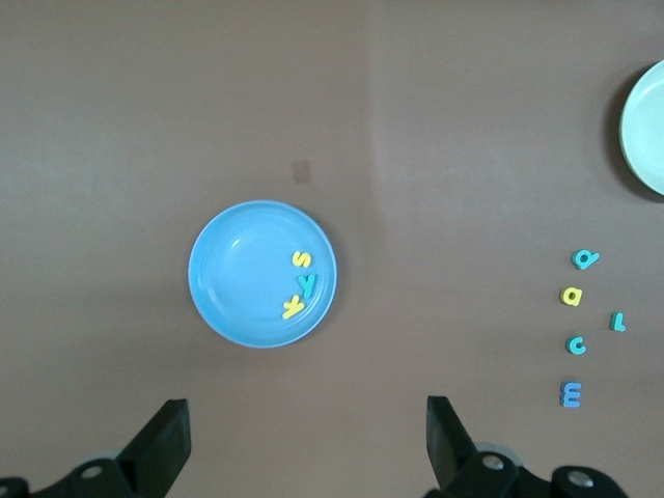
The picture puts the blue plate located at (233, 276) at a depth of 56 centimeters.
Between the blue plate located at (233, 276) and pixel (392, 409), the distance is 30 centimeters.
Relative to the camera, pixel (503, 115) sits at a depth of 55 centimeters.
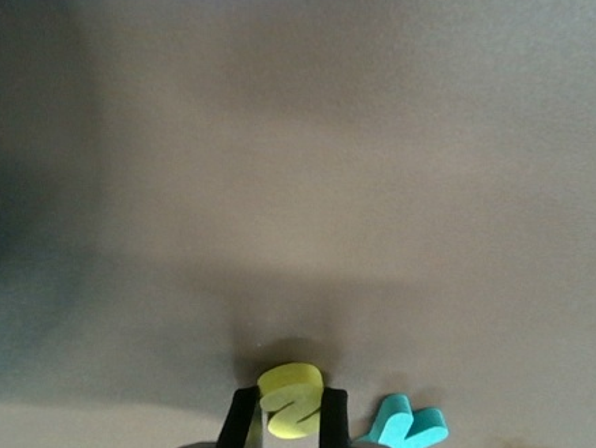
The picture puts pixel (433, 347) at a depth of 16 centimeters.
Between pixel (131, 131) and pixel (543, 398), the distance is 16 centimeters.
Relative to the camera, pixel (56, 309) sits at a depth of 14 centimeters.
